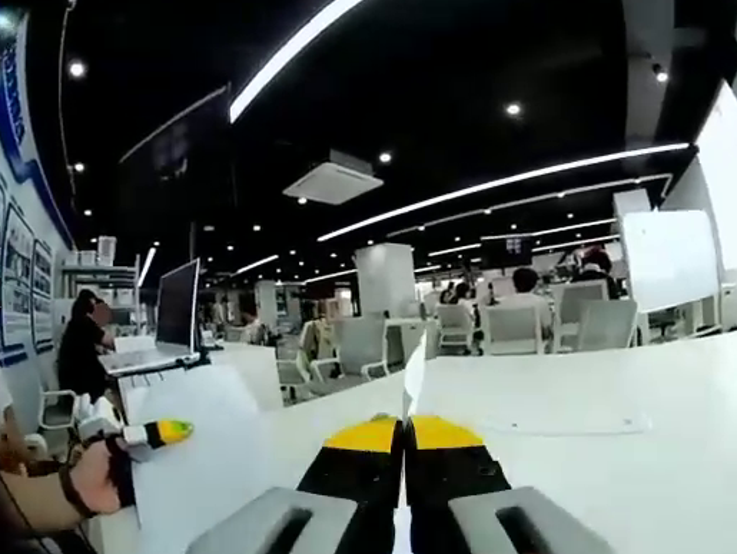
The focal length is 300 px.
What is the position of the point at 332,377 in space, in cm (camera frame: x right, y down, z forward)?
(-34.1, 91.3, 265.0)

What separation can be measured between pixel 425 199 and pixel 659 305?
395.4 centimetres

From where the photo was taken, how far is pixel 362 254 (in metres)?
5.82

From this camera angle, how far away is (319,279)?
18.799ft

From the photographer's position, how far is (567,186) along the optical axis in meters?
4.34

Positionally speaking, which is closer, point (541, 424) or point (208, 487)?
point (208, 487)

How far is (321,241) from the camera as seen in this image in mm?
5555

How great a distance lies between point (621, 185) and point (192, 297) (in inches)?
255.02

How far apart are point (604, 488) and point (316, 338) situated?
2.64 metres

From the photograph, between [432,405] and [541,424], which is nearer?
[541,424]

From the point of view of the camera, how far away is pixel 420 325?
149.42 inches

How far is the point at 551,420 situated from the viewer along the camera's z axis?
16.05 inches

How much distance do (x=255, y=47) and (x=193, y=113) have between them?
1.72 meters

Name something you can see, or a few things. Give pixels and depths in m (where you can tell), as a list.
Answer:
- whiteboard (667,261)
- long white table (689,421)
- paper (209,464): 0.281 m
- monitor (178,309): 0.739 m

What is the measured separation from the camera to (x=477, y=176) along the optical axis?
4.14 meters

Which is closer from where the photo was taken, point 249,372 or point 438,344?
point 249,372

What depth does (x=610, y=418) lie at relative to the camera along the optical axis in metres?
0.34

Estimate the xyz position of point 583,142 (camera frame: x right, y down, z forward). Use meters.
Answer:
(2.750, -1.809, 2.920)
